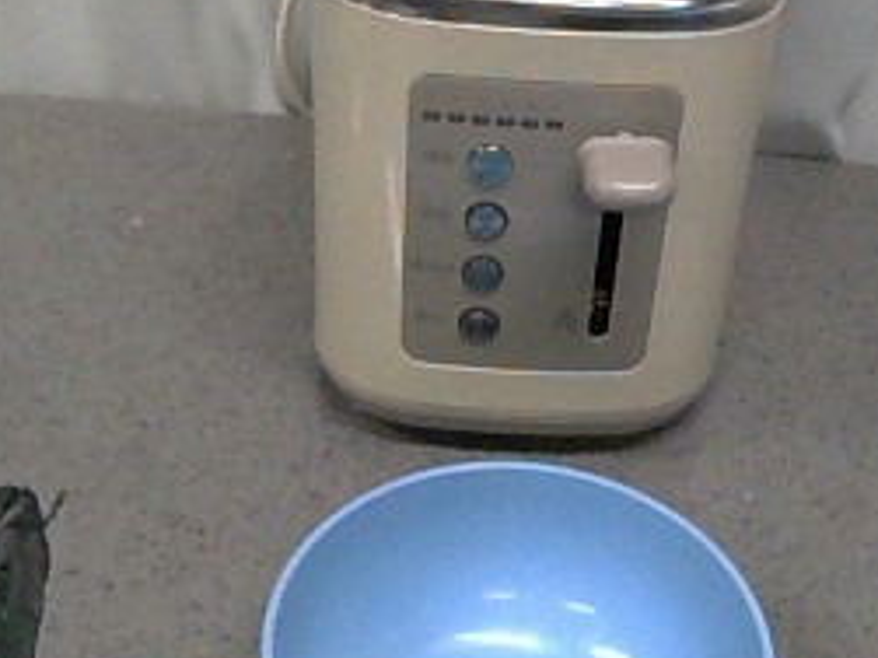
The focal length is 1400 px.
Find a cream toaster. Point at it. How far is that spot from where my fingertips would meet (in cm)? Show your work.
Where the fingertips would meet: at (622, 536), depth ~ 10.2 cm
Cream toaster: at (547, 194), depth ~ 44.8 cm
Forward = object depth - fingertip depth = 44.8 - 10.2 = 34.6 cm
Right of the fingertips ~ 1.1 cm
Down from the fingertips ~ -4.7 cm
Distance = sqrt(forward**2 + right**2 + down**2) = sqrt(34.6**2 + 1.1**2 + (-4.7)**2) = 34.9 cm
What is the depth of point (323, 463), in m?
0.509
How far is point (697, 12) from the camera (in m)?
0.421
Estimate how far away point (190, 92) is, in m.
0.739
